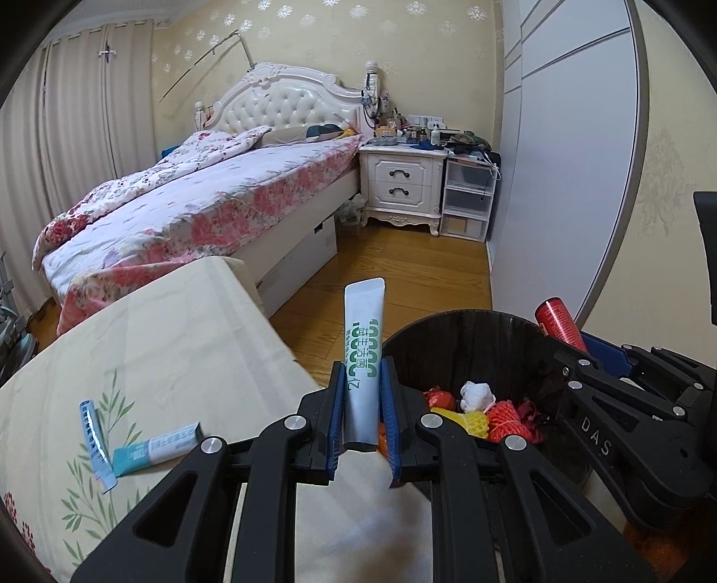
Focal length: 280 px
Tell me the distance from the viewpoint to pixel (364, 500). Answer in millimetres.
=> 118 mm
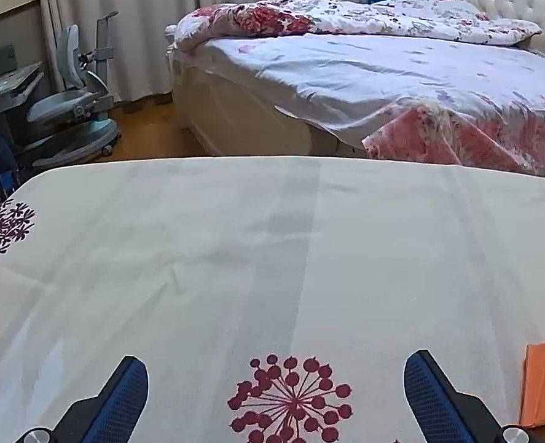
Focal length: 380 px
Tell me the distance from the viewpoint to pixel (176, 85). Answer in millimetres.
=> 1972 mm
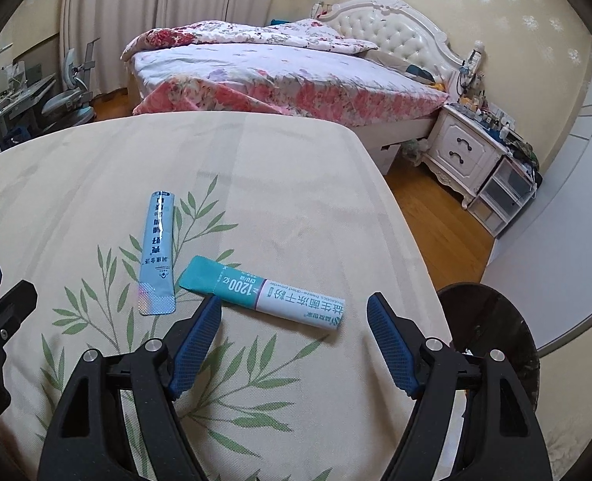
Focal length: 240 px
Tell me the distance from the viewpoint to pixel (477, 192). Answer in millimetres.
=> 1296 mm
